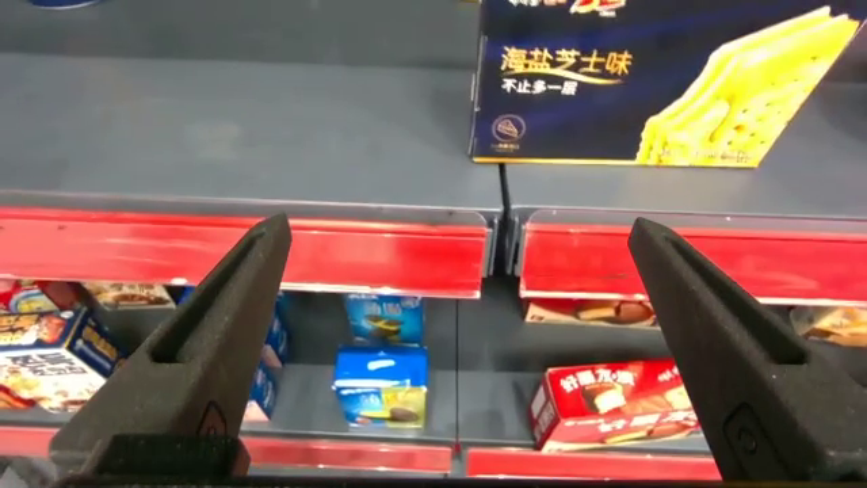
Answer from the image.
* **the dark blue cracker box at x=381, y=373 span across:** 95 mm
